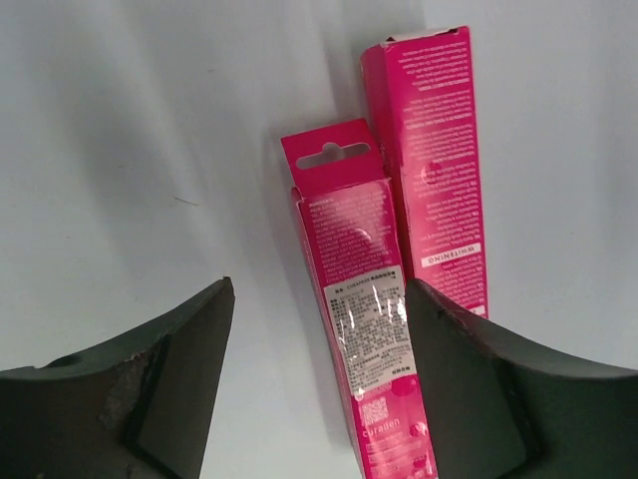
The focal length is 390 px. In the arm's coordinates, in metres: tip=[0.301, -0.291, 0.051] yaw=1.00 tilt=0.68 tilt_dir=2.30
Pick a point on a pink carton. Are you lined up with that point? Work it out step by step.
Pink carton: at (417, 77)
Where the gripper would land if lowered vertically: (314, 283)
Error right in the image ≈ 0.036 m
Error up in the image ≈ 0.077 m
Image right, in the arm's axes = (cos(yaw), sin(yaw)) = (cos(1.00), sin(1.00)) = (0.540, 0.841)
Image up, in the arm's axes = (-sin(yaw), cos(yaw)) = (-0.841, 0.540)
Move = error right × image right + error up × image up = 0.036 × (0.540, 0.841) + 0.077 × (-0.841, 0.540) = (-0.045, 0.072) m
Goal = tip + move = (0.301, -0.291) + (-0.045, 0.072) = (0.256, -0.219) m
Length of the move = √((-0.045)² + 0.072²) = 0.085 m
Lined up (within 0.02 m)? 0.085 ≥ 0.02, so no
